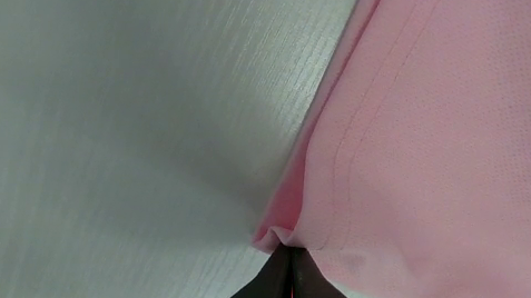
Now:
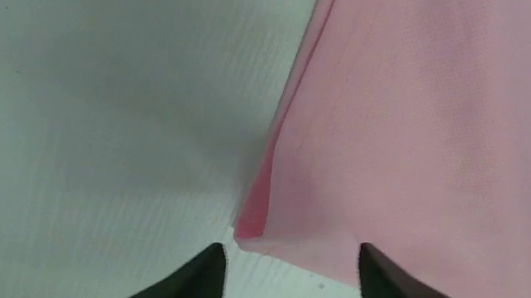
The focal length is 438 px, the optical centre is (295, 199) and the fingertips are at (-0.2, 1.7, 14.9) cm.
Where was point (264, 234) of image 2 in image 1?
[294, 234]
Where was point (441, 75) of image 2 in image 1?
[519, 60]
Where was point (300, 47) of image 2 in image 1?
[346, 25]
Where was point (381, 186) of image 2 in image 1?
[432, 190]
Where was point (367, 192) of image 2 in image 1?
[416, 197]
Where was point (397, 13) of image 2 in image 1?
out of view
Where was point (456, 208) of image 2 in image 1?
[515, 218]
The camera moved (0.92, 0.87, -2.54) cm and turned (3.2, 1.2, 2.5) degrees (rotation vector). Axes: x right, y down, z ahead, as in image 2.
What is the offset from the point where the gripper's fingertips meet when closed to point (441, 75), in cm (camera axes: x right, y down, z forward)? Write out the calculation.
Match in image 1: (519, 60)
Lens distortion: small
With the camera's turn undone = (519, 60) rotated by (-3.2, -1.2, -2.5) degrees = (498, 79)
Parallax in x = 498 - 441 = 57 px
Pixels from centre = 498 - 295 = 203 px
Depth = (focal length × move right - pixels from centre × move ahead) / parallax = (438 × 0.92 - 203 × (-2.54)) / 57 = (402.96 - (-515.62)) / 57 = 918.58 / 57 = 16.1 cm
Right of the camera = (x - centre x) × depth / focal length = (441 - 295) × 16.1 / 438 = 5.4 cm
Down from the camera = (y - centre y) × depth / focal length = (75 - 199) × 16.1 / 438 = -4.6 cm
From the fingertips = (right, down, depth) - fingertips = (5.4, -4.6, 16.1) - (-0.2, 1.7, 14.9) = (5.6, -6.3, 1.2) cm
Between the fingers? no
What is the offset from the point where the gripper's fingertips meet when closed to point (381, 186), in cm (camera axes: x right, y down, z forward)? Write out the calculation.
Match in image 1: (432, 190)
Lens distortion: small
With the camera's turn undone = (432, 190) rotated by (-3.2, -1.2, -2.5) degrees = (422, 209)
Parallax in x = 422 - 381 = 41 px
Pixels from centre = 422 - 295 = 127 px
Depth = (focal length × move right - pixels from centre × move ahead) / parallax = (438 × 0.92 - 127 × (-2.54)) / 41 = (402.96 - (-322.58)) / 41 = 725.54 / 41 = 17.7 cm
Right of the camera = (x - centre x) × depth / focal length = (381 - 295) × 17.7 / 438 = 3.5 cm
Down from the camera = (y - centre y) × depth / focal length = (186 - 199) × 17.7 / 438 = -0.5 cm
From the fingertips = (right, down, depth) - fingertips = (3.5, -0.5, 17.7) - (-0.2, 1.7, 14.9) = (3.7, -2.2, 2.8) cm
Between the fingers? no
